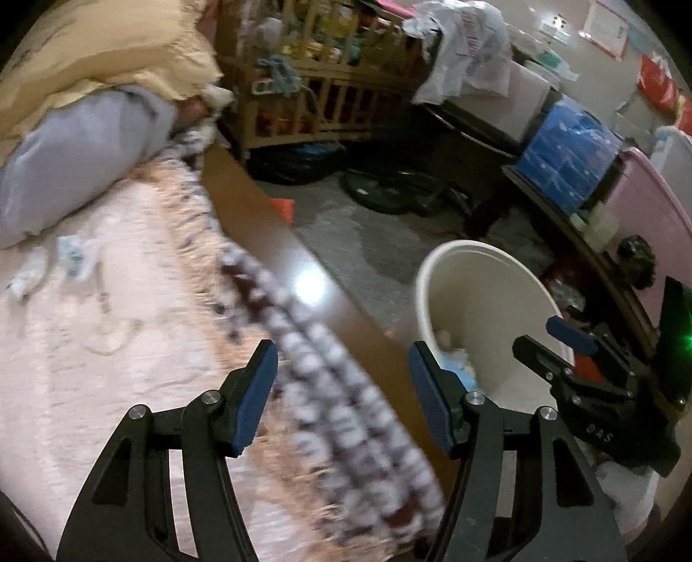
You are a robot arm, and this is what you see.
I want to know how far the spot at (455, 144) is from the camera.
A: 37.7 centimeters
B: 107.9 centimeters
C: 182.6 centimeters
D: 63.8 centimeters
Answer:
B
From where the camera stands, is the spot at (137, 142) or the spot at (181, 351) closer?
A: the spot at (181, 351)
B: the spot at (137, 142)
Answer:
A
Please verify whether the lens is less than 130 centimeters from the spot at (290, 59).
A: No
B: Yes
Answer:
B
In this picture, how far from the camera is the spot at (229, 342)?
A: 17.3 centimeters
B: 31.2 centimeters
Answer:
A
